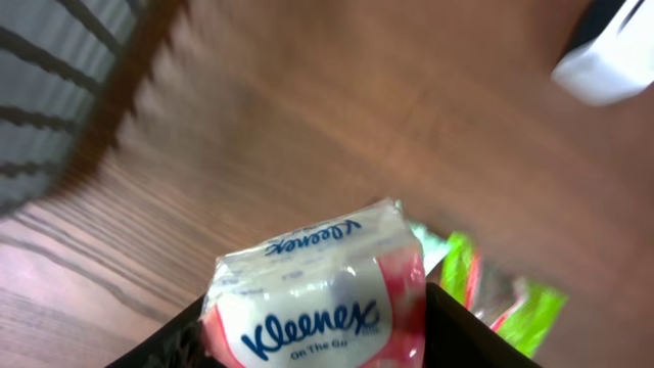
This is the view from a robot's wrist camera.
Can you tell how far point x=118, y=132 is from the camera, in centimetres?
30.4
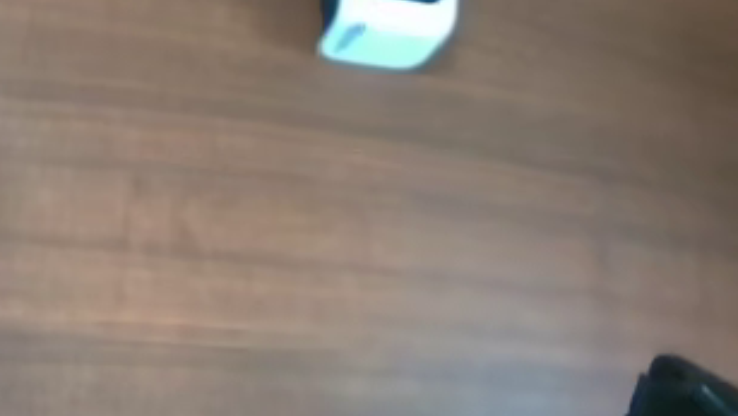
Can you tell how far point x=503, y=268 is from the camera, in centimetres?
60.5
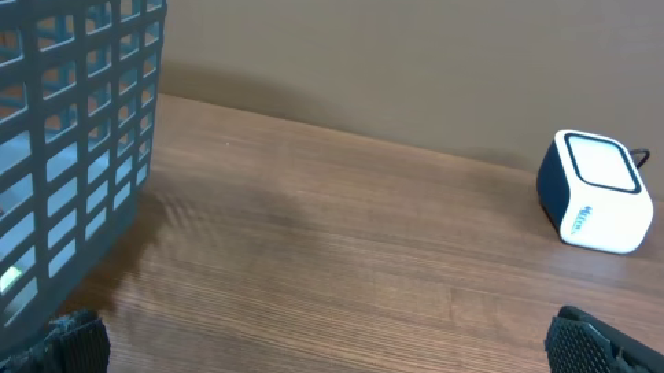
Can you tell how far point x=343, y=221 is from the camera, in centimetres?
43.8
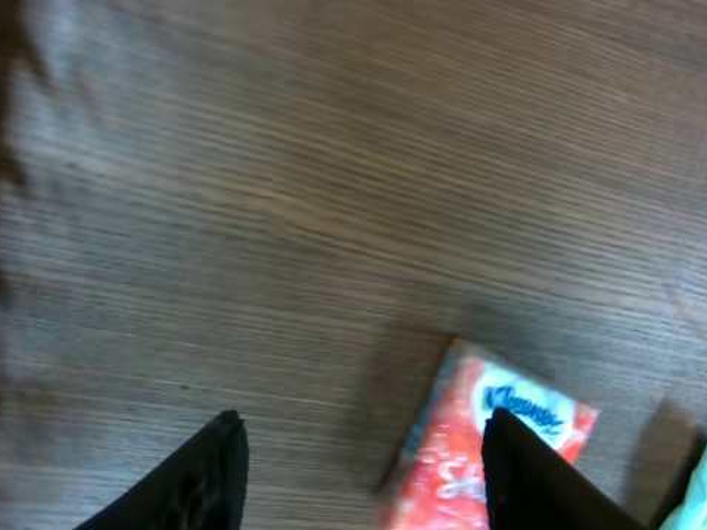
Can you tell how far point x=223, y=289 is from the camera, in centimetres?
16.6
